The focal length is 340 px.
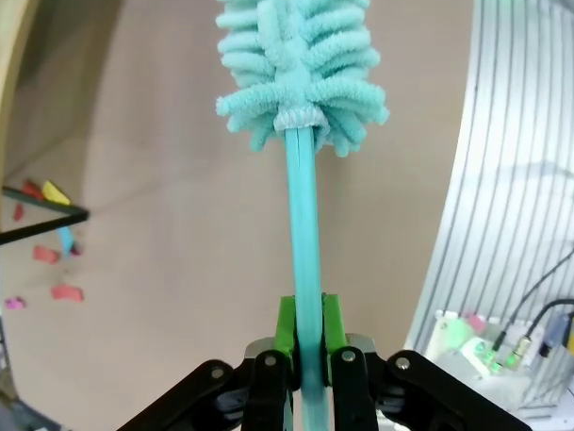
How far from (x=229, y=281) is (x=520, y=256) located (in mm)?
462

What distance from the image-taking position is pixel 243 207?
1.154ft

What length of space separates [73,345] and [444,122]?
553 mm

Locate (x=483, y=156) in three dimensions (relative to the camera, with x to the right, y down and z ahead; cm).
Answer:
(30.2, -9.2, 46.1)

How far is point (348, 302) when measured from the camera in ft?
1.17

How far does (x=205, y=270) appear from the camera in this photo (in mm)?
364

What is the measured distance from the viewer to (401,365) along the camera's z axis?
0.313ft

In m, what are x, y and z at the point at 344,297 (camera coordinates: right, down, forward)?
(0.062, 0.088, 0.357)

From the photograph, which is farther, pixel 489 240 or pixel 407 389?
pixel 489 240

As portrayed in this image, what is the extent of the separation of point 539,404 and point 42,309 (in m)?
0.94

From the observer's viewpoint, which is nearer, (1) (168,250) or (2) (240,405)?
(2) (240,405)

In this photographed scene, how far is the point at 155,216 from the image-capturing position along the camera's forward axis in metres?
0.36

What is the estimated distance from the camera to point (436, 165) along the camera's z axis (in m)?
0.33

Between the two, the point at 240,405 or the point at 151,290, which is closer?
the point at 240,405

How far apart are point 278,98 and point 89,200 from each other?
0.35 meters

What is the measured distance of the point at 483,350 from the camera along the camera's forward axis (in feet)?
1.50

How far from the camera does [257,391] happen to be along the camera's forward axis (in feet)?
0.28

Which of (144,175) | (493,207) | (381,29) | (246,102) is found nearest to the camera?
(246,102)

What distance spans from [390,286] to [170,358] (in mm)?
279

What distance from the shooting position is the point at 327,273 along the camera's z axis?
35.5cm

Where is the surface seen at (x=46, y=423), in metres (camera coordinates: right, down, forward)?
(-1.090, 0.940, 1.056)

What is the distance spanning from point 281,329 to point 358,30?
11.1cm

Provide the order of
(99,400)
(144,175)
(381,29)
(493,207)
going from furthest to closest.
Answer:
(493,207) > (99,400) > (144,175) > (381,29)
